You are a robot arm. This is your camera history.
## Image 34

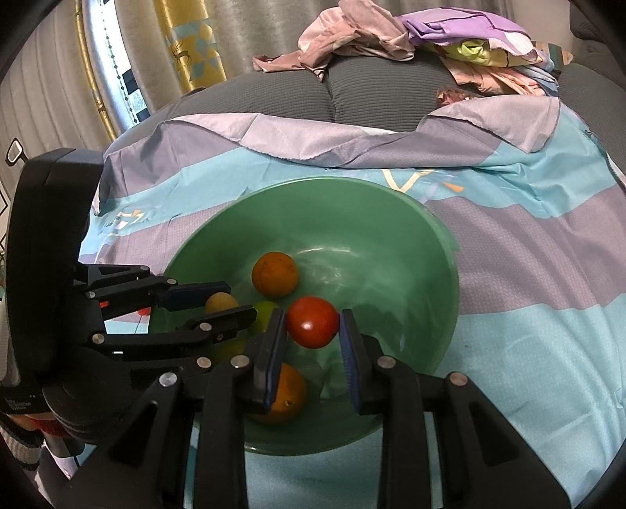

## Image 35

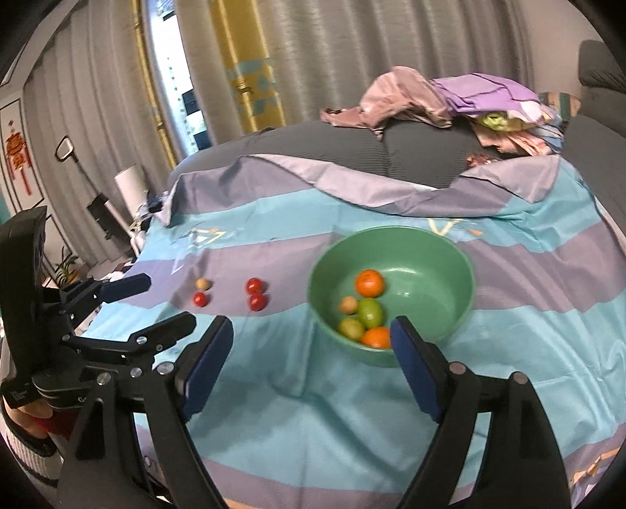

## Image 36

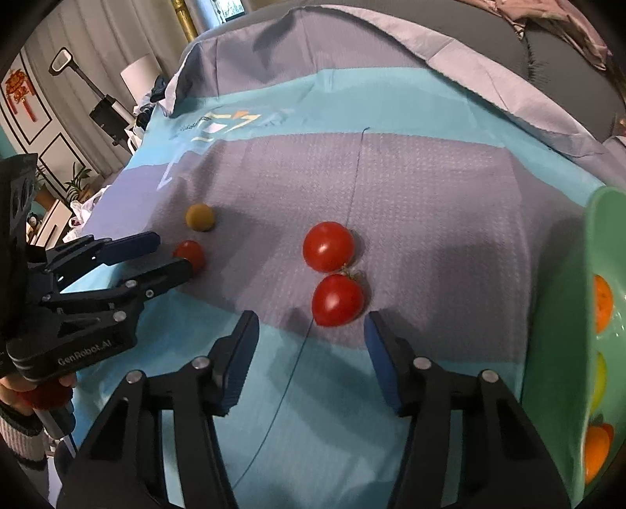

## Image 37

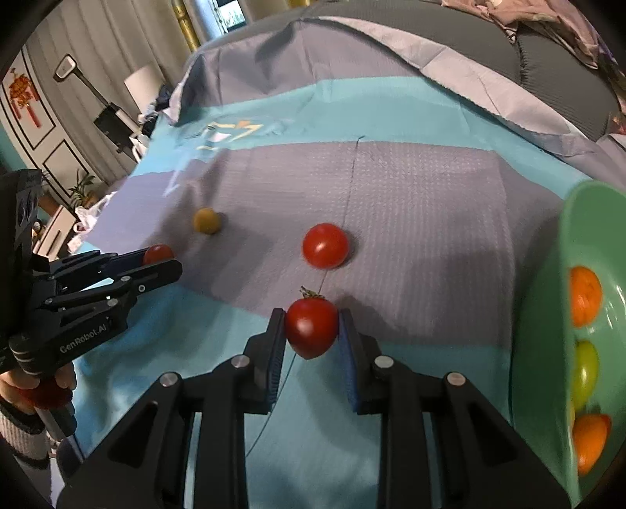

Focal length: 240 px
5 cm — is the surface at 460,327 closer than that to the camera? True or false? False
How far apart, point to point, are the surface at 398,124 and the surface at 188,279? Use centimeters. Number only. 29.0
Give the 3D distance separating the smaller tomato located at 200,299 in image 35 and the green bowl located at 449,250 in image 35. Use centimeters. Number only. 41.1
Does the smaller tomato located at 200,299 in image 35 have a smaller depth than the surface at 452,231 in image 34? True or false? False
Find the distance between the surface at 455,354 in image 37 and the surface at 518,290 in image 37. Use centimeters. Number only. 5.4
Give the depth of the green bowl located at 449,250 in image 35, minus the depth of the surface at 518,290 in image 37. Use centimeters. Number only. 18.5
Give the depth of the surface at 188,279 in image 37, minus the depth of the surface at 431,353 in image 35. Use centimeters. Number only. 11.4
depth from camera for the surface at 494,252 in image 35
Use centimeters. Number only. 34.9
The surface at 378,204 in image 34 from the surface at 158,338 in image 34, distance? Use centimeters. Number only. 17.3
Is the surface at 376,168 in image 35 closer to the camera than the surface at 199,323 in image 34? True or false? False
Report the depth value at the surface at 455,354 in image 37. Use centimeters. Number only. 9.7
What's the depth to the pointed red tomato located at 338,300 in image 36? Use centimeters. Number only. 12.3
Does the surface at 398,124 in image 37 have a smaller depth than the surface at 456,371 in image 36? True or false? False
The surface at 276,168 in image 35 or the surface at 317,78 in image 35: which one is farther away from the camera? surface at 317,78 in image 35
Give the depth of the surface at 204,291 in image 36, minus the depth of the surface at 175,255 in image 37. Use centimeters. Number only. -3.9
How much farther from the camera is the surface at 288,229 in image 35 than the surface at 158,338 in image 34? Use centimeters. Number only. 45.1
